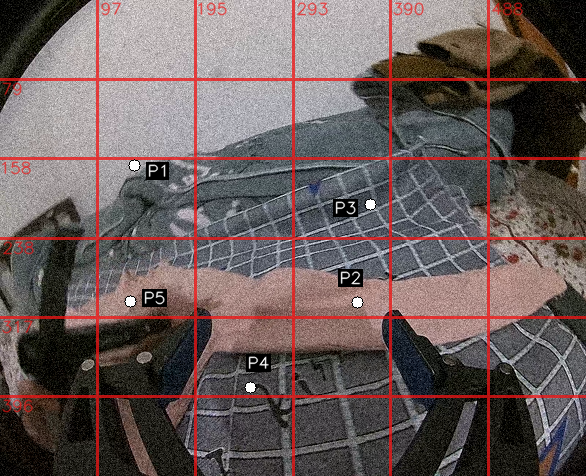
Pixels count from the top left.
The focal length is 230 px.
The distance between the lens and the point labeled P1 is 74.0 centimeters.
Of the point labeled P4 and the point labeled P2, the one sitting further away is the point labeled P2.
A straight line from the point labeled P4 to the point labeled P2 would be 12.3 centimeters long.
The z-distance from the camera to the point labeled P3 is 35.1 centimeters.
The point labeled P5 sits 31.7 centimeters from the camera.
